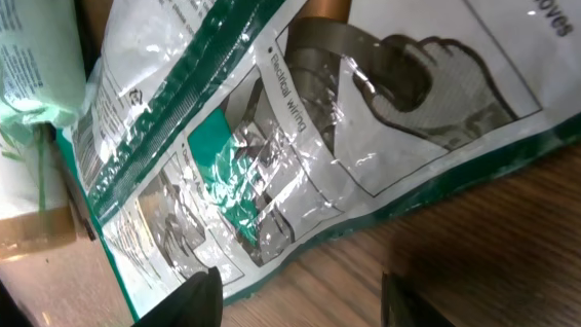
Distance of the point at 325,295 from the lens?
Roughly 11.4 cm.
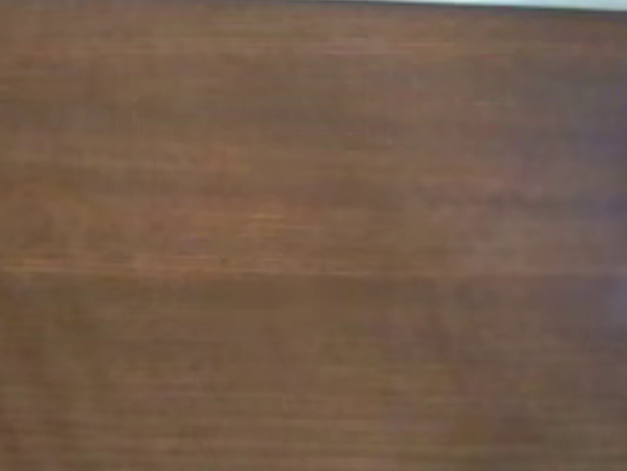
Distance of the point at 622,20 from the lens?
Roughly 47.5 cm.
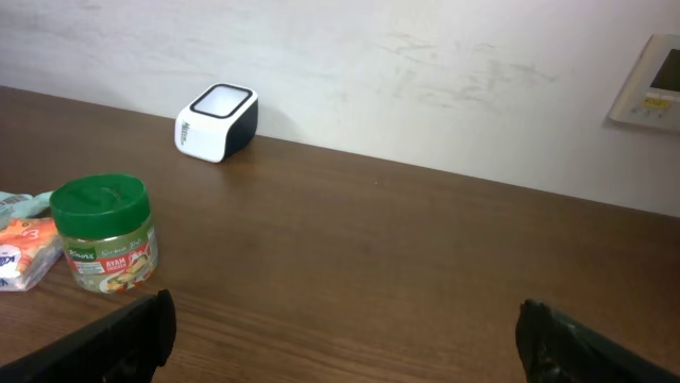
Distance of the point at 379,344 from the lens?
Roughly 28.9 cm.
